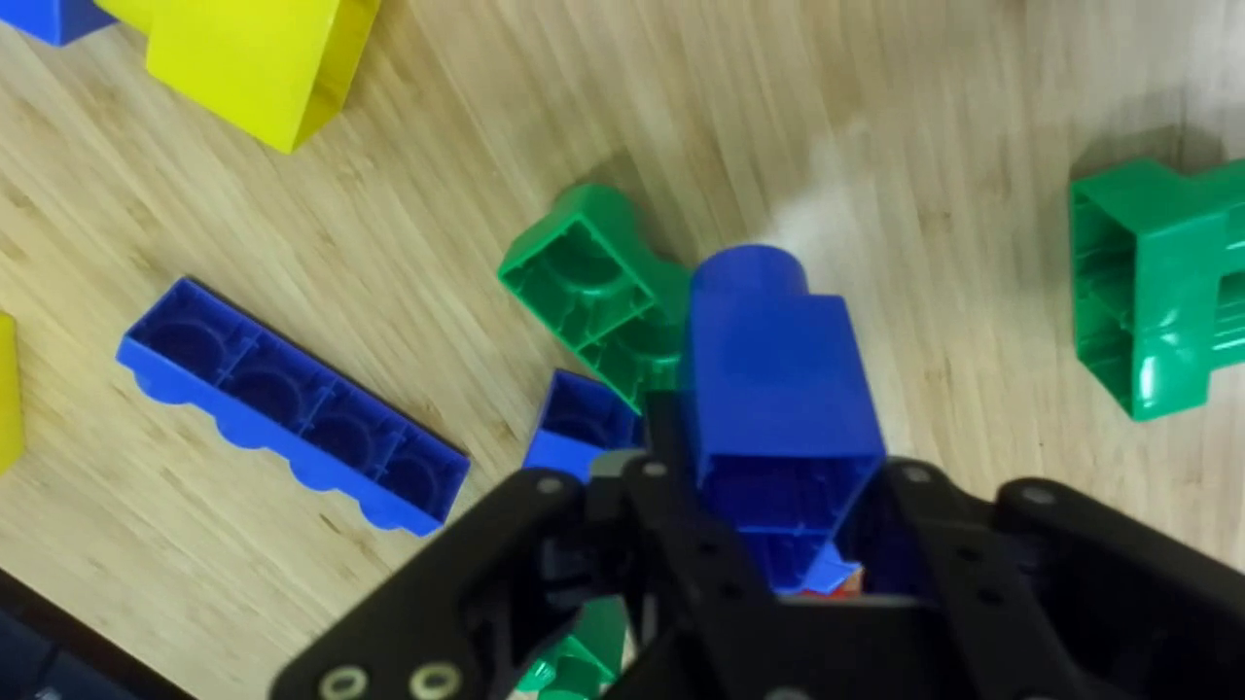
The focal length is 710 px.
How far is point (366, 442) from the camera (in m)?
0.278
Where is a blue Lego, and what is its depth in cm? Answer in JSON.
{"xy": [589, 424], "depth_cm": 25.4}
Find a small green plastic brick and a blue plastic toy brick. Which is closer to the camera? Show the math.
Small green plastic brick: pixel (598, 288), depth ~ 20.7 cm
Blue plastic toy brick: pixel (209, 361), depth ~ 25.4 cm
Compare the depths: 20.7 < 25.4
Closer to the camera: small green plastic brick
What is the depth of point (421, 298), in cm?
25.2
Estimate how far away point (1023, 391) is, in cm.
23.7
